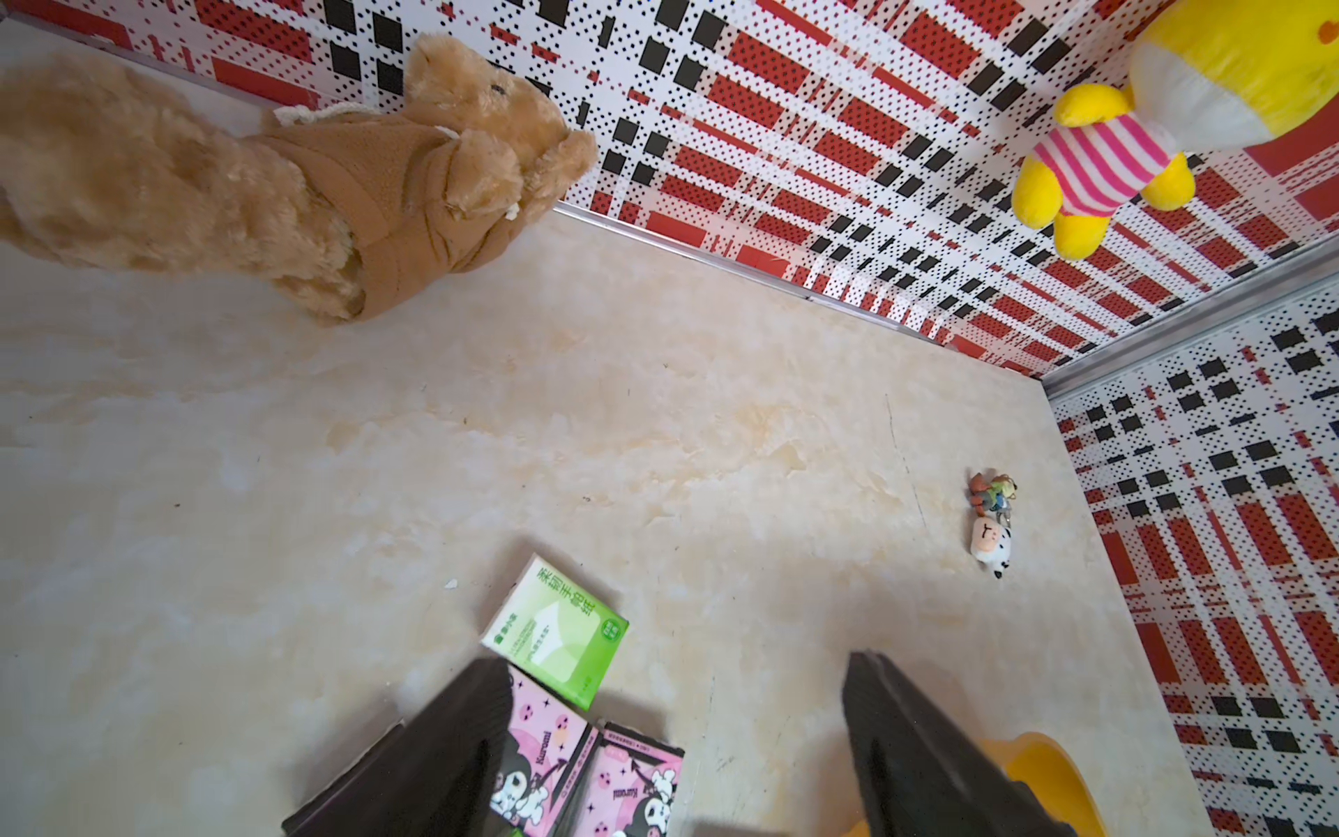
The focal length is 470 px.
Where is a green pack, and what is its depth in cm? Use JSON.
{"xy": [555, 632], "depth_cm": 27.9}
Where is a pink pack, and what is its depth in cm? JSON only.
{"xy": [634, 768], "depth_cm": 26.9}
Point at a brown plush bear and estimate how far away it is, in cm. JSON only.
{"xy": [351, 204], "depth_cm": 24.9}
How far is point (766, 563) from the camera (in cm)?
39.3
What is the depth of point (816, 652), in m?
0.38
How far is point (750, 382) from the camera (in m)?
0.47
